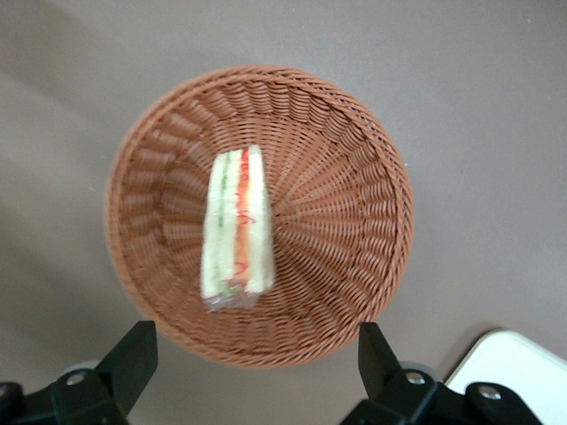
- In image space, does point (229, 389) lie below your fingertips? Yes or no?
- yes
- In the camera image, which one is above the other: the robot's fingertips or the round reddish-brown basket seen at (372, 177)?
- the round reddish-brown basket seen at (372, 177)
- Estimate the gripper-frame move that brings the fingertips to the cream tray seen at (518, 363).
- 28.8 cm to the right / 15.8 cm down / 21.4 cm forward
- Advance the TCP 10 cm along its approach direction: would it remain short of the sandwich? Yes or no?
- yes
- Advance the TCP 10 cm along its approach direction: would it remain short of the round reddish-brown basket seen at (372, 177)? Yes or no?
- yes
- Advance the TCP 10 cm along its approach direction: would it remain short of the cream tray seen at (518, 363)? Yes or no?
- yes
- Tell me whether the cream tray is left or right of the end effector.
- right
